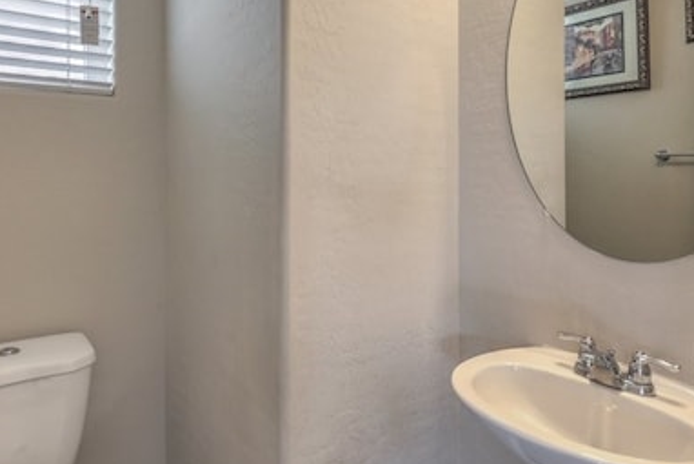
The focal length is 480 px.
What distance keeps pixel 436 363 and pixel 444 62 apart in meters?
0.81

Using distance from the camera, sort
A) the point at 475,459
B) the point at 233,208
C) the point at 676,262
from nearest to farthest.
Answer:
the point at 676,262 < the point at 233,208 < the point at 475,459

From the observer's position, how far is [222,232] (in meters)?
1.26

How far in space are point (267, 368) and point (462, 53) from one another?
96 cm

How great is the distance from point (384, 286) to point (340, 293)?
0.44 ft

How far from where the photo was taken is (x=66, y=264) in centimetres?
145

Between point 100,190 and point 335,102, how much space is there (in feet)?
2.93

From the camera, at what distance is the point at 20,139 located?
1325 mm

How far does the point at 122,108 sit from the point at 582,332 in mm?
1451

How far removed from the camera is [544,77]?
119 centimetres

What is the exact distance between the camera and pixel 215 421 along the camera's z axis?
1.37 m

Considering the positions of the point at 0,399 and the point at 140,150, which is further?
the point at 140,150

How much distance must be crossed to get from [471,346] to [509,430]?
520 millimetres

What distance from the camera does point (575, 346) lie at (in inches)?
47.1

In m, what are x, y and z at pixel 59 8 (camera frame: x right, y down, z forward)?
(-0.91, -0.70, 1.36)

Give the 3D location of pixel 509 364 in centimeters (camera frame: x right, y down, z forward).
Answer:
(35, 28, 113)

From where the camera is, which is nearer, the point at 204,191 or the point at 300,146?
the point at 300,146

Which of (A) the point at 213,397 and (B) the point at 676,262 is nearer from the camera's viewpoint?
(B) the point at 676,262

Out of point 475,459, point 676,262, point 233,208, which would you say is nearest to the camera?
point 676,262

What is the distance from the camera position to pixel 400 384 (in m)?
1.28

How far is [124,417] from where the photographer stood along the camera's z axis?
1619mm

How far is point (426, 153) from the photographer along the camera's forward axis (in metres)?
1.28

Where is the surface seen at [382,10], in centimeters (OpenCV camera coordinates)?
(8, -54, 113)
